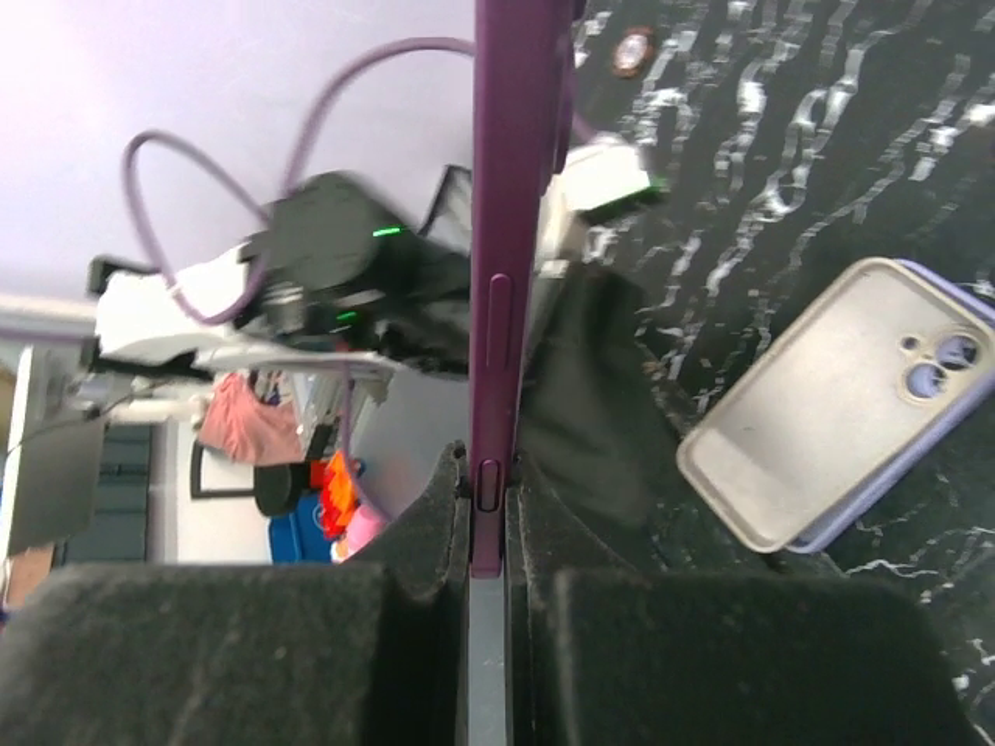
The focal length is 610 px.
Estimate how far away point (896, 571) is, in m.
0.294
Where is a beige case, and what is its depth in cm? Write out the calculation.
Position in the image: (824, 411)
Endpoints: (710, 504), (946, 297)
Size in the image = √((946 − 710)² + (504 − 297)²) = 314 px
True size ≈ 16.4 cm
Depth = focal length × true size / size in the image = 610 × 16.4 / 314 = 31.9 cm
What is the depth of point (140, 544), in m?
2.297
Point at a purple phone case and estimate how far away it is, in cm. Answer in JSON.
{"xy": [820, 535], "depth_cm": 31.8}
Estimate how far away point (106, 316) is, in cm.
47.5
